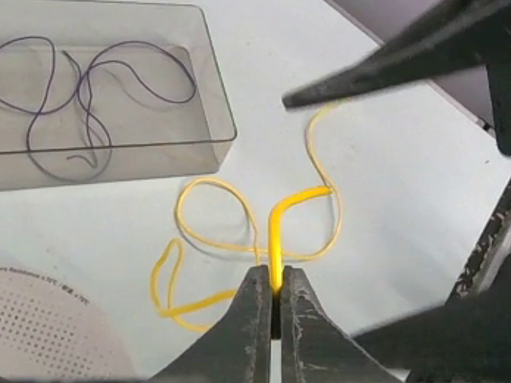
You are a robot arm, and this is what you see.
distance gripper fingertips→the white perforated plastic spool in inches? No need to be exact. 12 inches
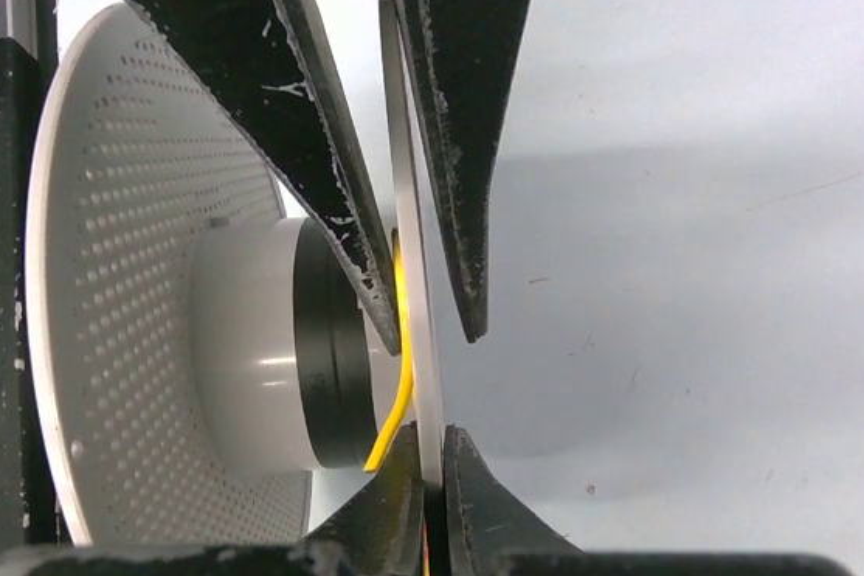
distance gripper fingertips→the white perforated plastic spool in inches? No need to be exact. 4 inches
